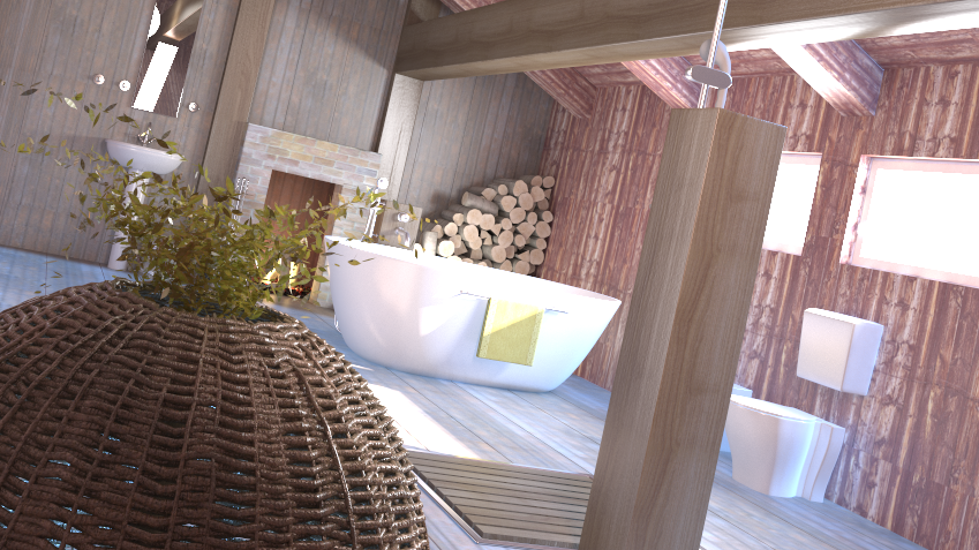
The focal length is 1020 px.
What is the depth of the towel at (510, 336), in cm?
591.3
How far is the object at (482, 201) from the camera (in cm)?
839.7
